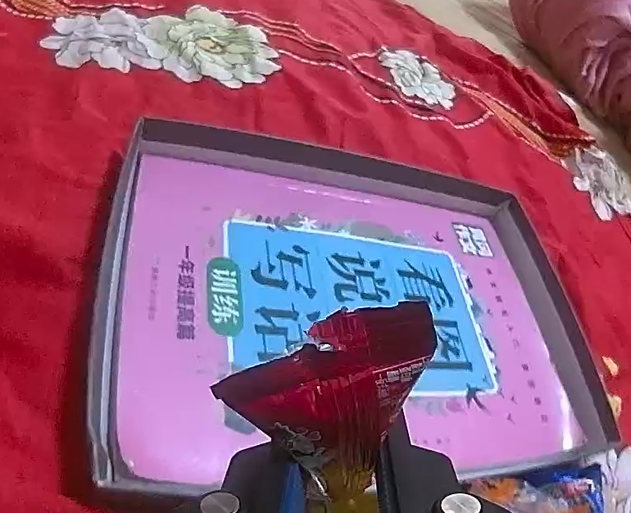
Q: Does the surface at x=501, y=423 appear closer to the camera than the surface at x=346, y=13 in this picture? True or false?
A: true
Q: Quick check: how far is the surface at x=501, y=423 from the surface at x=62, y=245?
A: The surface at x=501, y=423 and the surface at x=62, y=245 sit about 26.7 centimeters from each other.
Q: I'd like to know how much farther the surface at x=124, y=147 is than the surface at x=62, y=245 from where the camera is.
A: With the surface at x=62, y=245 set to zero depth, the surface at x=124, y=147 sits at 6.8 centimeters.
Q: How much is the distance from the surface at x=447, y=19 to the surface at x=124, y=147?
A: Between the surface at x=447, y=19 and the surface at x=124, y=147, the distance is 60.6 centimeters.
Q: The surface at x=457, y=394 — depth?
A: Looking through the camera, the surface at x=457, y=394 is about 28.1 centimeters away.
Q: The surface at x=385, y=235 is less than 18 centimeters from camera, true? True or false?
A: false
